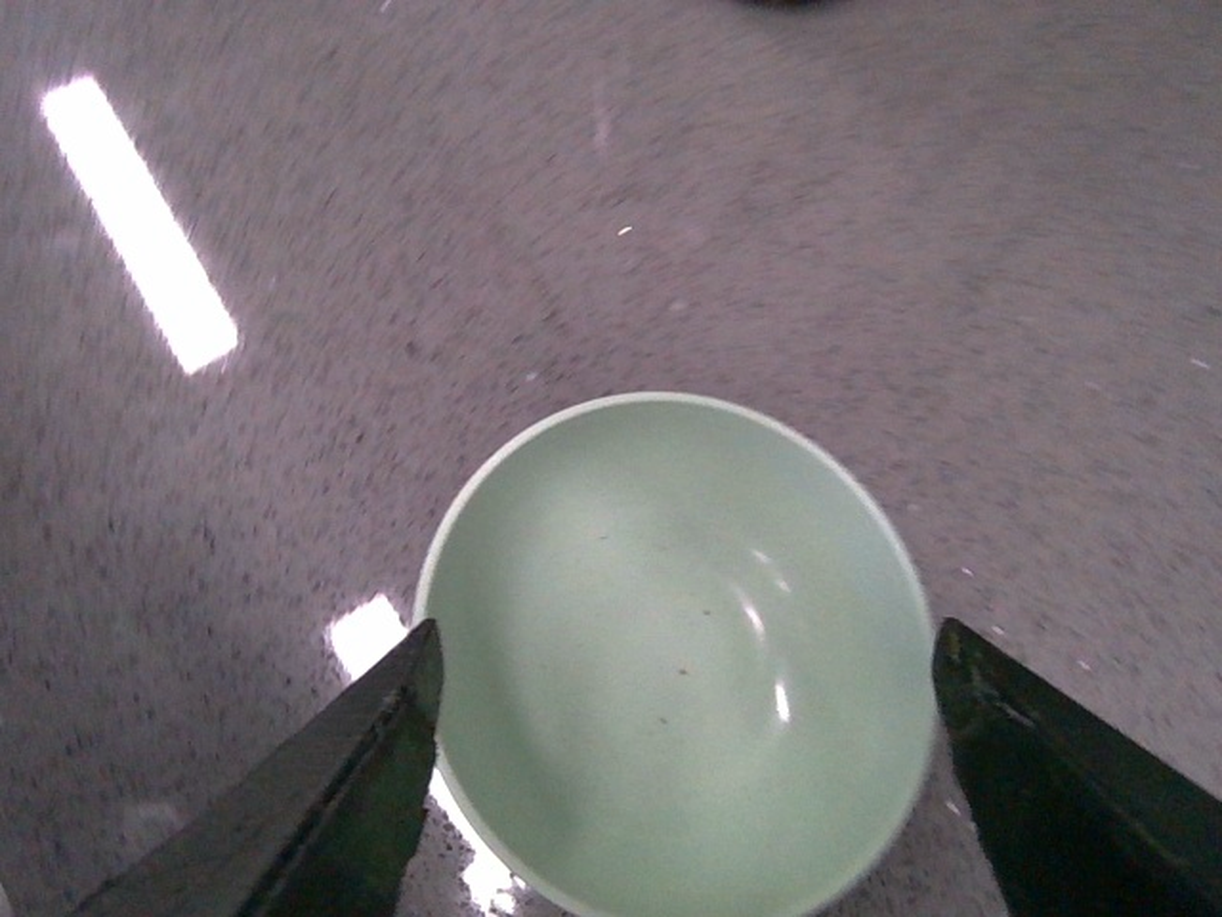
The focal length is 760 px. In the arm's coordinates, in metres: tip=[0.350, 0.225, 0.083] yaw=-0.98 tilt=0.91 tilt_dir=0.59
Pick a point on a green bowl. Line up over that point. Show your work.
Green bowl: pixel (678, 650)
Going straight down, the gripper lands at: (631, 716)
Offset right in the picture ≈ 0.015 m
Offset up in the picture ≈ 0.020 m
Picture right, in the arm's axes = (cos(yaw), sin(yaw)) = (cos(-0.98), sin(-0.98)) = (0.557, -0.830)
Picture up, in the arm's axes = (-sin(yaw), cos(yaw)) = (0.830, 0.557)
Move = offset right × picture right + offset up × picture up = 0.015 × (0.557, -0.830) + 0.020 × (0.830, 0.557) = (0.025, -0.001) m
Goal = tip + move = (0.350, 0.225) + (0.025, -0.001) = (0.375, 0.224) m
Length of the move = √(0.025² + (-0.001)²) = 0.025 m
Lined up already (within 0.02 m)? 0.025 ≥ 0.02, so no
